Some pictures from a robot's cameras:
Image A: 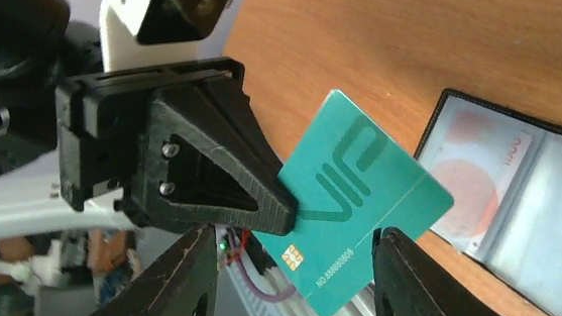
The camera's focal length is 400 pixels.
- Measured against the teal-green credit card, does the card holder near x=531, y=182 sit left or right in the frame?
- right
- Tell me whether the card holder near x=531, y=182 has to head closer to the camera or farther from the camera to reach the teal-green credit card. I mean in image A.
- closer
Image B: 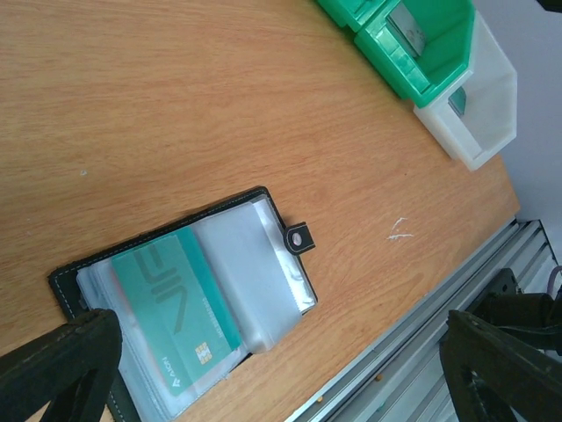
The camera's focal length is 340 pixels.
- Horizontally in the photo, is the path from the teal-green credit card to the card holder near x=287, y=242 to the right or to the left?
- right
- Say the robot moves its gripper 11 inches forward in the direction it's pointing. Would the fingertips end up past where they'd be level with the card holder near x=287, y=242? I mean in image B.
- yes
